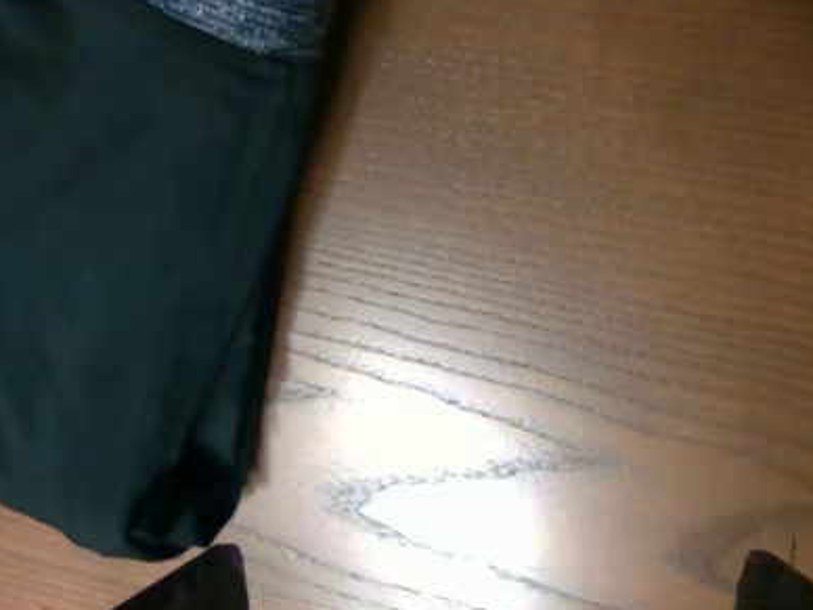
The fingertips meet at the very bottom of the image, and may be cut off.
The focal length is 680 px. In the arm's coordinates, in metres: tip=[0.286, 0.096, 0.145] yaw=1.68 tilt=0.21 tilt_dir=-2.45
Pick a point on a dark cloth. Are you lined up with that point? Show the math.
Dark cloth: pixel (68, 139)
Where the gripper would land: (546, 341)
Gap right in the picture ≈ -0.174 m
Gap up in the picture ≈ 0.070 m
Picture right, in the arm's axes = (cos(yaw), sin(yaw)) = (cos(1.68), sin(1.68)) = (-0.109, 0.994)
Picture up, in the arm's axes = (-sin(yaw), cos(yaw)) = (-0.994, -0.109)
Move = gap right * picture right + gap up * picture up = -0.174 * (-0.109, 0.994) + 0.070 * (-0.994, -0.109) = (-0.051, -0.181) m
Target = tip + move = (0.286, 0.096) + (-0.051, -0.181) = (0.235, -0.085) m
Length of the move = sqrt((-0.051)^2 + (-0.181)^2) = 0.188 m
Lined up (within 0.02 m)? 0.188 >= 0.02, so no
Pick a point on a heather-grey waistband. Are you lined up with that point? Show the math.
Heather-grey waistband: pixel (262, 13)
Where the gripper would land: (546, 341)
Gap right in the picture ≈ -0.096 m
Gap up in the picture ≈ 0.110 m
Picture right, in the arm's axes = (cos(yaw), sin(yaw)) = (cos(1.68), sin(1.68)) = (-0.109, 0.994)
Picture up, in the arm's axes = (-sin(yaw), cos(yaw)) = (-0.994, -0.109)
Move = gap right * picture right + gap up * picture up = -0.096 * (-0.109, 0.994) + 0.110 * (-0.994, -0.109) = (-0.099, -0.107) m
Target = tip + move = (0.286, 0.096) + (-0.099, -0.107) = (0.187, -0.011) m
Length of the move = sqrt((-0.099)^2 + (-0.107)^2) = 0.146 m
Lined up (within 0.02 m)? 0.146 >= 0.02, so no
